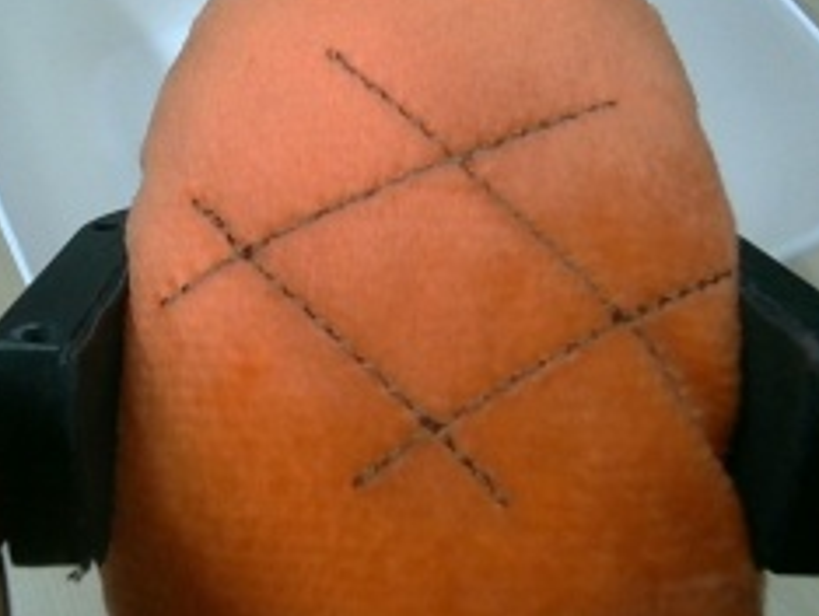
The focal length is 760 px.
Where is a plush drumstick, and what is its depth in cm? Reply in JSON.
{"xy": [432, 390], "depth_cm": 6.7}
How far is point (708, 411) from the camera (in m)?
0.072
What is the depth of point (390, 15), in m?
0.073
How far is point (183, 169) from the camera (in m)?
0.075
